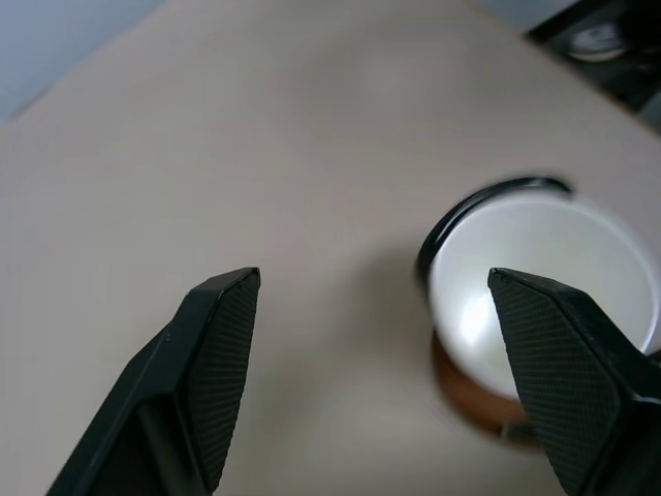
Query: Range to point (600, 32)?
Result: 1015 millimetres
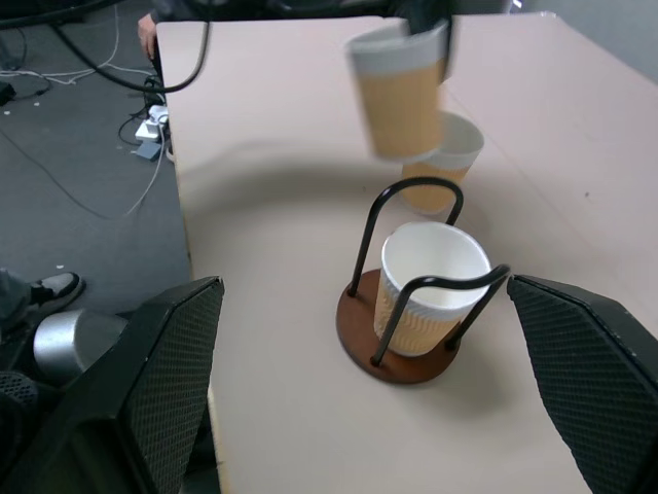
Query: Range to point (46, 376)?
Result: 401 millimetres
